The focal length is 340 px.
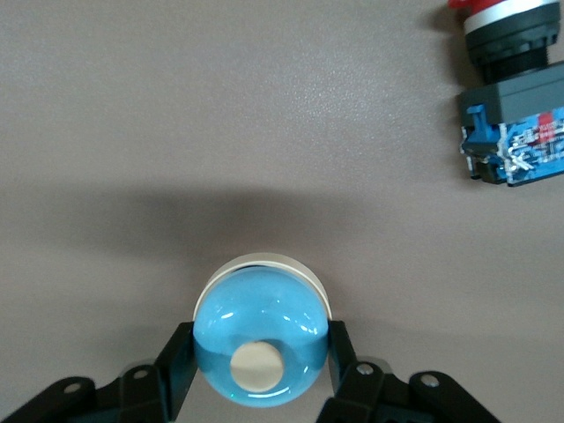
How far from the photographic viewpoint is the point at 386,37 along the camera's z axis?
14.4 centimetres

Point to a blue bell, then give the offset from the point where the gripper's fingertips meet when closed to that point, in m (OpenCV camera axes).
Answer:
(259, 339), offset (0.002, -0.012, -0.036)

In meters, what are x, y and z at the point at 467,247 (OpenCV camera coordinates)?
(0.086, 0.016, 0.159)

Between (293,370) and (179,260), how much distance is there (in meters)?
0.072

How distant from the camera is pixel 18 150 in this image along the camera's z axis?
0.153m

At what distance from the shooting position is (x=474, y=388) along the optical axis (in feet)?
0.562

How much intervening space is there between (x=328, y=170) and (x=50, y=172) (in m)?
0.127

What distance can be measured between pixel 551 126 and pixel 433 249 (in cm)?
6.7

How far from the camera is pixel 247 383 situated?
12.6cm

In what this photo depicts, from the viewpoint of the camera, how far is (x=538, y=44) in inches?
4.66

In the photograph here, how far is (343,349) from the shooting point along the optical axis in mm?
129

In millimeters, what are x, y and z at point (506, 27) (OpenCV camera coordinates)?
(78, -65, 118)

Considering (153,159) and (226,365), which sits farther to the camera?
(153,159)

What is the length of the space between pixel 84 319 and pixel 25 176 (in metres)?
0.073

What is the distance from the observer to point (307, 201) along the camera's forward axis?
15.6 cm

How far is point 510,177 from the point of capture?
0.127m

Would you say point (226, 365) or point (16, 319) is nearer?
point (226, 365)
